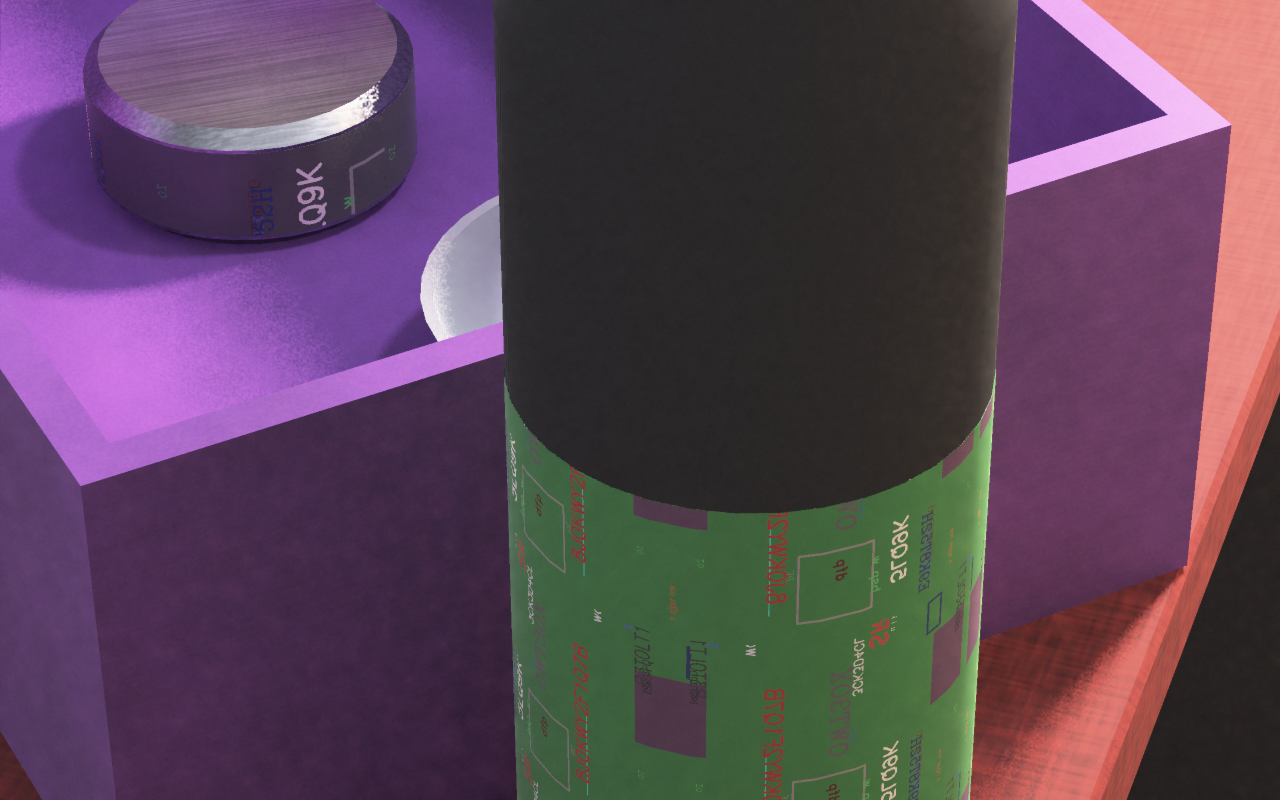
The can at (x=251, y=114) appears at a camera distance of 39.1 in.
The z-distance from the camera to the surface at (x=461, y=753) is 32.5 in.
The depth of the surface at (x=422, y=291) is 37.2 in.
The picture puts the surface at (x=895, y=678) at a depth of 27.8 in.
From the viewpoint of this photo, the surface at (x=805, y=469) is 26.4 in away.
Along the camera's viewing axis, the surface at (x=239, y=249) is 39.6 in out.
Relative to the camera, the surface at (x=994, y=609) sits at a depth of 34.8 in.
